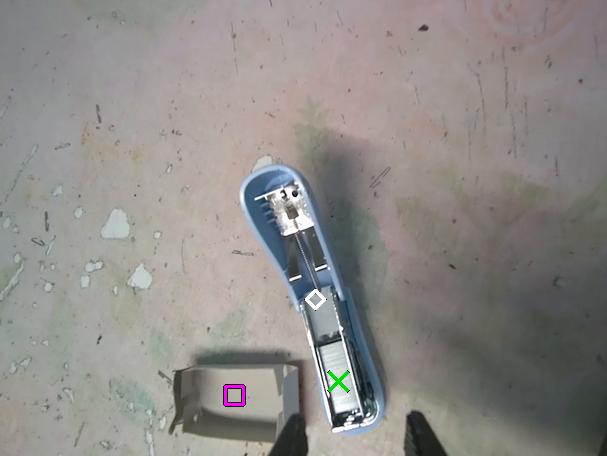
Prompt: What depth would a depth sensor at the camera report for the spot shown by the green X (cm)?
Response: about 14.2 cm

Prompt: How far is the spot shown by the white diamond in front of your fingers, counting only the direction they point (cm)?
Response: about 5.8 cm

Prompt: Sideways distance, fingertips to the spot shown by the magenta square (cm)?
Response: 5.8 cm left

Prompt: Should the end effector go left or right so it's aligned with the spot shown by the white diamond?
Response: left

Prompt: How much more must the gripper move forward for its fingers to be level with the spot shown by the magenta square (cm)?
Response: about 5.7 cm

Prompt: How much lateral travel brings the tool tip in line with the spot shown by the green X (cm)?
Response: 0.4 cm left

